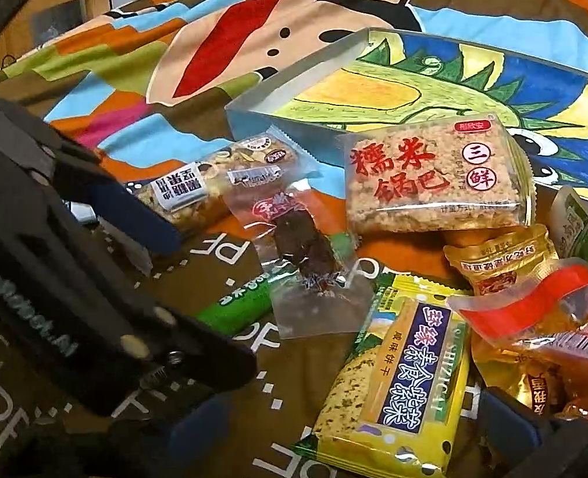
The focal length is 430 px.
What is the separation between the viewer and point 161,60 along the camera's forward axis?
0.475 meters

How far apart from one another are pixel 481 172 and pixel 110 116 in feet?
1.147

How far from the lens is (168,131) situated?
1.300ft

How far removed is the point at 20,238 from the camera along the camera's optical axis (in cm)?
8.9

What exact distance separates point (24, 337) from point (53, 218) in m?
0.040

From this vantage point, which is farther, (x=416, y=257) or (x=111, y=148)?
(x=111, y=148)

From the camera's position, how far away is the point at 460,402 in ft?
0.492

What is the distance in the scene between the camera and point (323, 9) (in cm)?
52.8

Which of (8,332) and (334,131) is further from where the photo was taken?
(334,131)

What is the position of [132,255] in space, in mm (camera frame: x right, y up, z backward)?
(-98, -8, -250)

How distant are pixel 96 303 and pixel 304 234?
0.469ft

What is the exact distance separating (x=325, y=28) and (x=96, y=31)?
32.6cm

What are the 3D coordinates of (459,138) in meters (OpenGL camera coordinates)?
(0.095, 0.061, -0.238)

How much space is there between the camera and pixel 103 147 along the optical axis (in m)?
0.357

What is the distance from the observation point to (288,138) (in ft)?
1.099

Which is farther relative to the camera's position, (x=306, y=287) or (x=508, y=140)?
(x=508, y=140)

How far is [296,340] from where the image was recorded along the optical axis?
0.196 m

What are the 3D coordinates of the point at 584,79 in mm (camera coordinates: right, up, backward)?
(297, 180, -363)

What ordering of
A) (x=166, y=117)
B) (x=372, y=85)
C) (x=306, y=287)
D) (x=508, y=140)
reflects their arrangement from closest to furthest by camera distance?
(x=306, y=287) < (x=508, y=140) < (x=166, y=117) < (x=372, y=85)

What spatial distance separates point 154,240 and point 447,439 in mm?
172

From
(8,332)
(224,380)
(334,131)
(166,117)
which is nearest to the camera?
(8,332)

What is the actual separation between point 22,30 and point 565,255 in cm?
80.4

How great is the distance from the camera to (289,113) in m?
0.415
